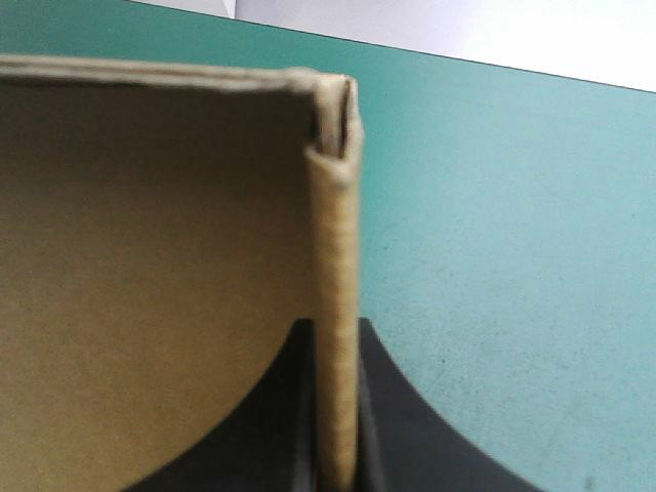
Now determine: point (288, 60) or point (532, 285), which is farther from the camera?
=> Point (288, 60).
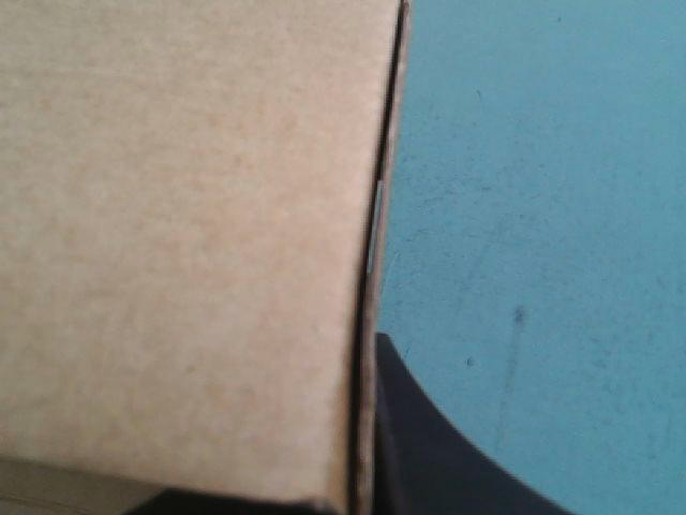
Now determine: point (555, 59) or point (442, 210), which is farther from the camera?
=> Point (555, 59).
